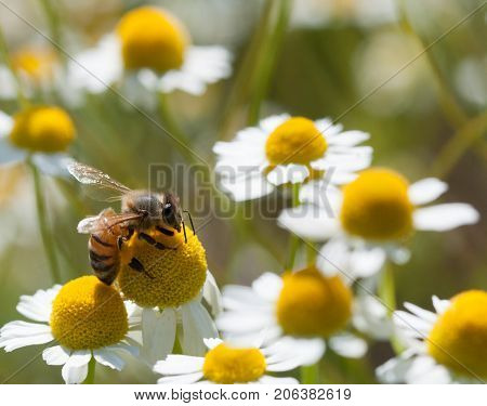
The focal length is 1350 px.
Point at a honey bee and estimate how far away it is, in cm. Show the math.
Pixel: (126, 221)
Endpoints: (81, 220), (194, 232)
Size in pixels = √((194 − 81)² + (232 − 220)²) = 114 px
True size ≈ 1.2 cm
Distance from the camera = focal length × true size / size in pixels = 1350 × 1.2 / 114 = 14.2 cm
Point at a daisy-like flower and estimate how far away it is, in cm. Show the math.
Pixel: (371, 220)
Endpoints: (283, 226), (469, 205)
Size in pixels = √((469 − 283)² + (226 − 205)²) = 187 px
True size ≈ 1.9 cm
Distance from the camera = focal length × true size / size in pixels = 1350 × 1.9 / 187 = 13.7 cm
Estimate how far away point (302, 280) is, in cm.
12.8
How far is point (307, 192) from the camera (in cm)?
14.3
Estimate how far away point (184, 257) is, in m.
0.14
